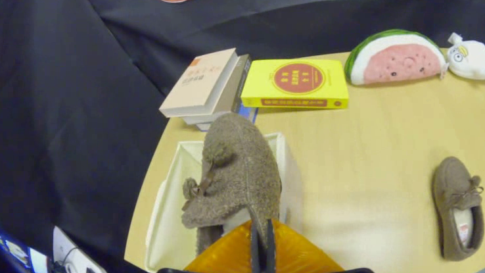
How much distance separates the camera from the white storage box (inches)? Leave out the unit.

10.1

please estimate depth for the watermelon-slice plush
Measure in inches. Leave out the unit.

17.7

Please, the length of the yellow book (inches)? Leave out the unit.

10.5

